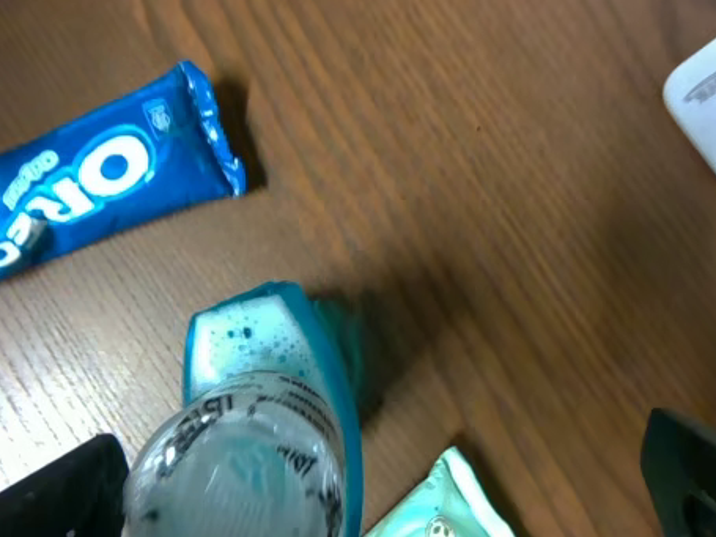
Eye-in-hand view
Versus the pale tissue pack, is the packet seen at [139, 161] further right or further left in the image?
Left
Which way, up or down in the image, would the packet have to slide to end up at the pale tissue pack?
Down
